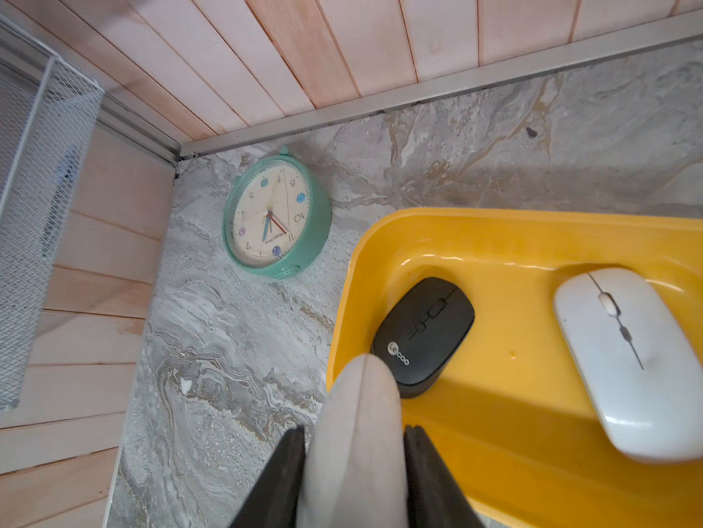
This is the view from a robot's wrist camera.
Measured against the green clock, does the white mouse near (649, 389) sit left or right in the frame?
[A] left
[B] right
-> B
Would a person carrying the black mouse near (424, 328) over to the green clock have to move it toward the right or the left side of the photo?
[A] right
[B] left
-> B
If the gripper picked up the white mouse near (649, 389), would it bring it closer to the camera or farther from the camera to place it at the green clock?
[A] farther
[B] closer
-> A
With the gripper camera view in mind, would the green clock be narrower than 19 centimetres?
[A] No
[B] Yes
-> B
